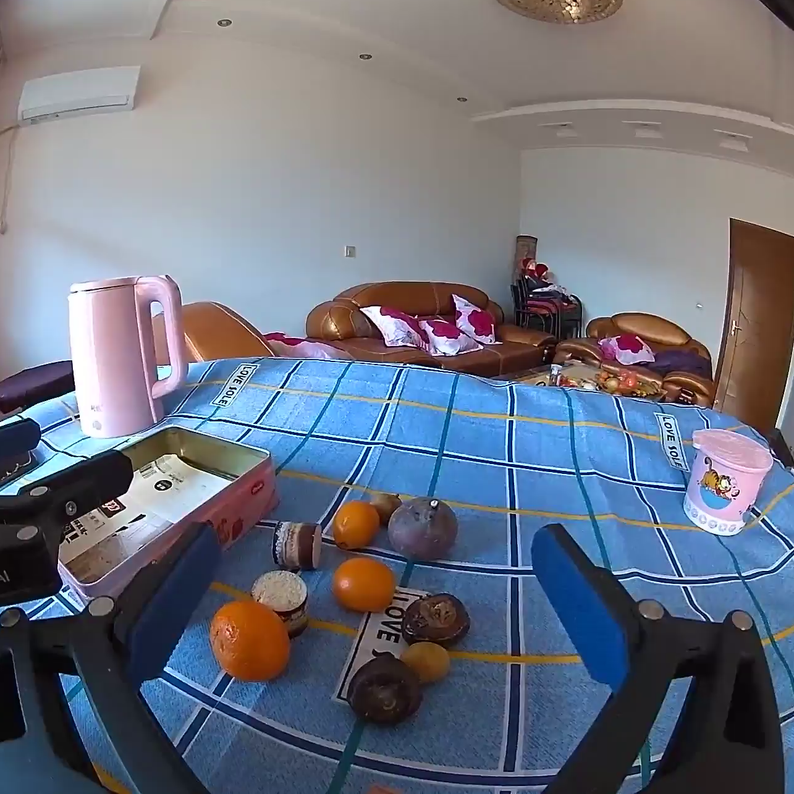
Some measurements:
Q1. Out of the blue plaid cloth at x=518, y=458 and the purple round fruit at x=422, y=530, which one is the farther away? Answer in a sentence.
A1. The blue plaid cloth, it's more distant.

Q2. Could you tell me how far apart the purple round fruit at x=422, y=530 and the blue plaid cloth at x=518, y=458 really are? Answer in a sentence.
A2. I'd say 0.197 metres.

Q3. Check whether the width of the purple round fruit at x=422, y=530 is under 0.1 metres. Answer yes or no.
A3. Yes

